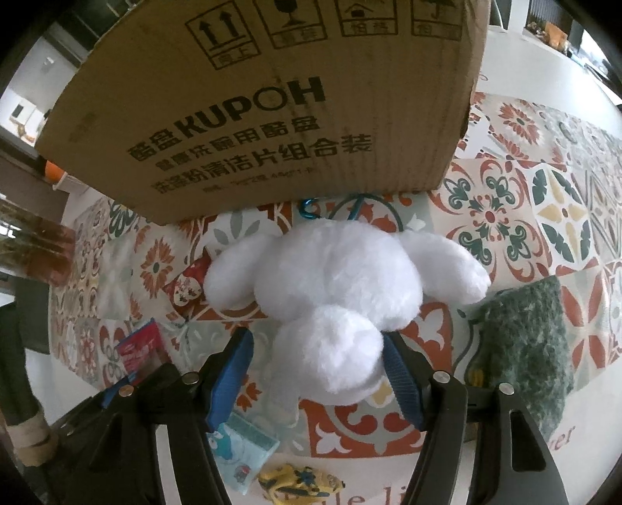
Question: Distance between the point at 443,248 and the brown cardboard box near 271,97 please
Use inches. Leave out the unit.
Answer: 3.9

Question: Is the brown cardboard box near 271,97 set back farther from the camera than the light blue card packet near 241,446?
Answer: No.

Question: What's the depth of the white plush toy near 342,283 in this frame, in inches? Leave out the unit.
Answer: 3.6

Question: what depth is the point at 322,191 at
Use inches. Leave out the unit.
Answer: 5.7

